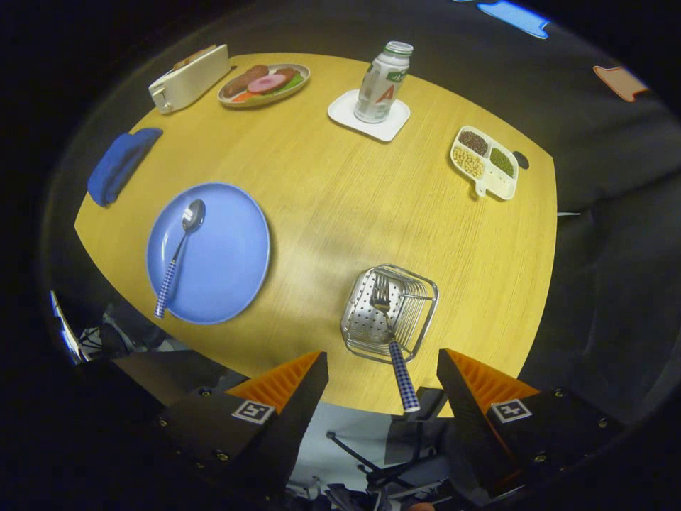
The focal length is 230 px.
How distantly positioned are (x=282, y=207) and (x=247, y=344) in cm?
22.5

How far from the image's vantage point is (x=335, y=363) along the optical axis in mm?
284

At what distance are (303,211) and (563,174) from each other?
0.763 m

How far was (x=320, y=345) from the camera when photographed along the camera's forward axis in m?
0.286

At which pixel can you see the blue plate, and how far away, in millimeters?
[210,252], 291 millimeters

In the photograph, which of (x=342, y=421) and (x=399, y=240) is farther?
(x=342, y=421)

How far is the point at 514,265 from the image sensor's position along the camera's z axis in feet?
1.049

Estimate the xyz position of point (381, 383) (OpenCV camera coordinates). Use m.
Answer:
(0.050, 0.216, 0.282)

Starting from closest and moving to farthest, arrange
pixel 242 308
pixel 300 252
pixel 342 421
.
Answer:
1. pixel 242 308
2. pixel 300 252
3. pixel 342 421

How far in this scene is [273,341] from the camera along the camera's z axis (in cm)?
28.3

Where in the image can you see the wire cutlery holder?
[395,314]

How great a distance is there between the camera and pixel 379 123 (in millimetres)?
337

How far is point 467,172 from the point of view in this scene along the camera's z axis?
0.326 metres

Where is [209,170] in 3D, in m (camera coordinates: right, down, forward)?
(-0.233, -0.161, 0.315)

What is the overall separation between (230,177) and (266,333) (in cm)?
27.4

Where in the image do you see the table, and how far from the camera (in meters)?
(352, 192), 0.322 meters

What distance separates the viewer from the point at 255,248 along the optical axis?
0.291 metres

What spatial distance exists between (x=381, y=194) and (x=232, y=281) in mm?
255

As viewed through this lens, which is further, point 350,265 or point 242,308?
point 350,265

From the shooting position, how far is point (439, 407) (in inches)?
10.49
